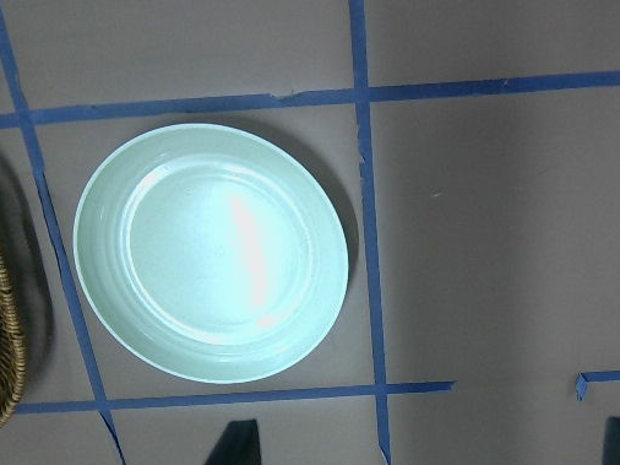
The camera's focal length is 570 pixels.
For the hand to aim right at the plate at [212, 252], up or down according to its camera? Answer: up
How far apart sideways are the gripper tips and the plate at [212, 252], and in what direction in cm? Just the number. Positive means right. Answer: -15.1
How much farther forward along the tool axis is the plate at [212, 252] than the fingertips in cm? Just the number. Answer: 27.7
